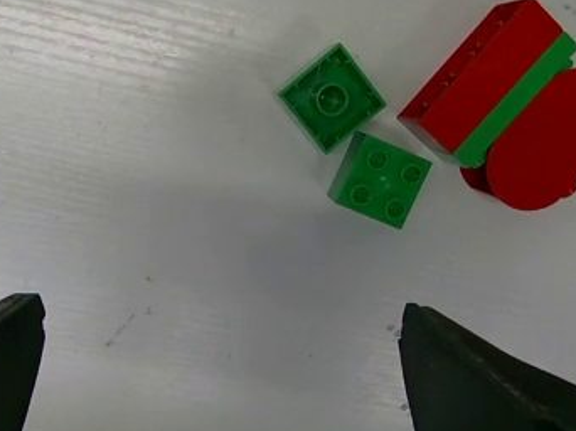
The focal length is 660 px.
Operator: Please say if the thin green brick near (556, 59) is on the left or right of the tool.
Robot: It's right for the thin green brick near (556, 59).
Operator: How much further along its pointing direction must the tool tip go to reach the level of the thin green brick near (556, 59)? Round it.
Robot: Approx. 0.14 meters.
